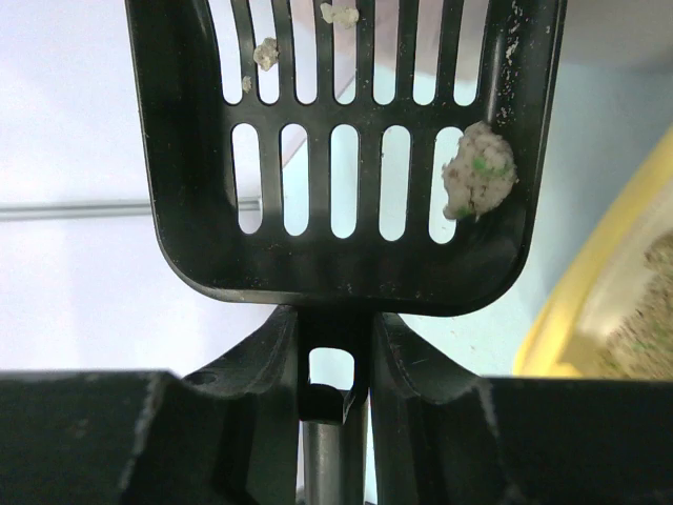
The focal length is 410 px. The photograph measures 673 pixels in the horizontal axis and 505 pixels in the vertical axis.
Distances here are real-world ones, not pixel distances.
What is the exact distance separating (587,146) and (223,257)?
0.370 m

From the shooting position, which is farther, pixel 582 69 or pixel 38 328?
pixel 38 328

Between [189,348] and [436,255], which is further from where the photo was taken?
[189,348]

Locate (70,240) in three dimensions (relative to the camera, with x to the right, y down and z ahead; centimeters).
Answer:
(-59.0, -3.3, 88.9)

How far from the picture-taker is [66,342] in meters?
0.830

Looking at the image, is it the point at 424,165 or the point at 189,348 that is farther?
the point at 189,348

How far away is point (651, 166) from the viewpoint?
24.1 cm

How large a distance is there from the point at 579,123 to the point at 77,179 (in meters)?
0.850

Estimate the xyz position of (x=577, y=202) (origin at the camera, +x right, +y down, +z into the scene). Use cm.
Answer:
(22.1, -5.0, 38.2)

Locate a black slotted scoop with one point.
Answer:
[348,167]

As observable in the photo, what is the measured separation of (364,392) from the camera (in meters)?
0.127

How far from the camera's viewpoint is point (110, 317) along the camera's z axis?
0.883m

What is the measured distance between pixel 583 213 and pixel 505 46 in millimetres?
319

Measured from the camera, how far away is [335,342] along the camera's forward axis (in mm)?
124

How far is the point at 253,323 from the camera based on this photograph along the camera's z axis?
1.030 m

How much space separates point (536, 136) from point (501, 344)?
0.411m

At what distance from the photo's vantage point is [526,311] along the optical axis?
440mm

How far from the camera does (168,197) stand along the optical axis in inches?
4.58
